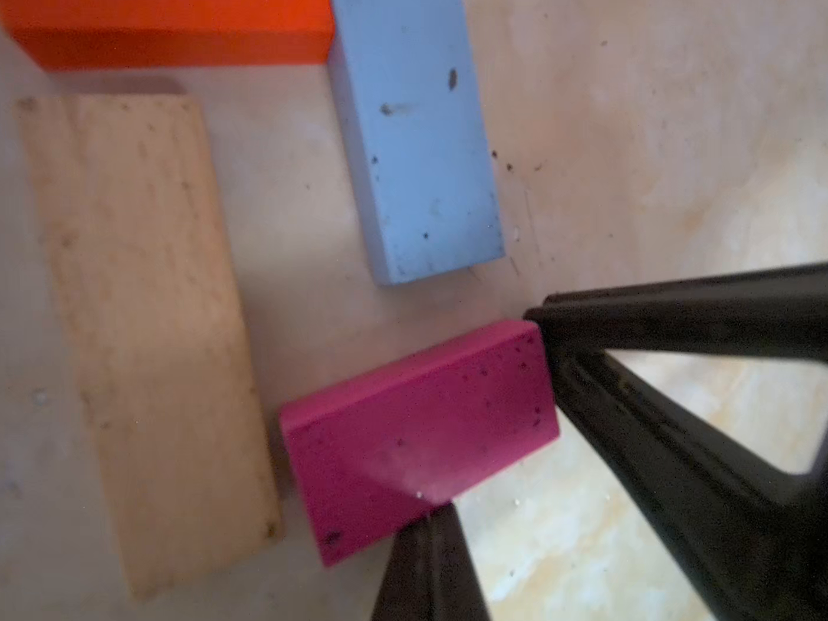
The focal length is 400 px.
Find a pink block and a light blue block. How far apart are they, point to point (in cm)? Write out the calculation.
Pink block: at (398, 438), depth ≈ 8.0 cm
Light blue block: at (402, 69), depth ≈ 8.0 cm
Difference across the image ≈ 6.9 cm
Depth difference = 8.0 − 8.0 = 0.0 cm
Total distance = √(difference across the image² + depth difference²) = √(6.9² + 0.0²) = 6.9 cm
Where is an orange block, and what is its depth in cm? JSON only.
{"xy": [91, 7], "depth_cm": 6.1}
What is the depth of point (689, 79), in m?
0.137
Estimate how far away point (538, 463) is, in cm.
11.4
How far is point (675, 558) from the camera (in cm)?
7.3
